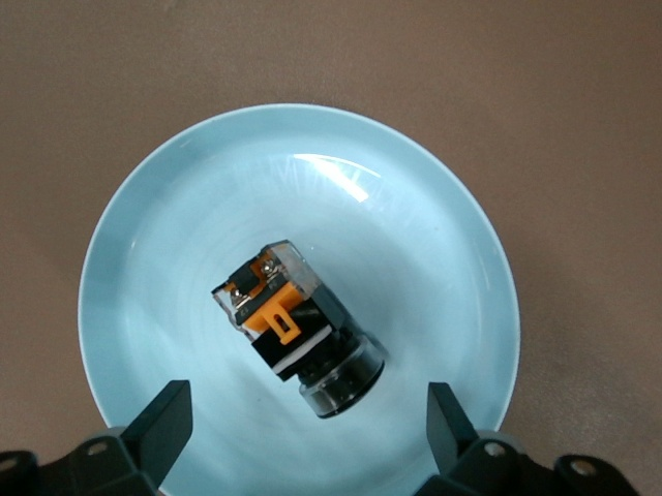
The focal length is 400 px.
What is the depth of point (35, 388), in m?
0.203
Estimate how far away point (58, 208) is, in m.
0.193
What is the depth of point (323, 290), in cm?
16.4
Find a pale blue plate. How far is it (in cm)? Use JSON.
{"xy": [391, 231], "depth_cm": 17.1}
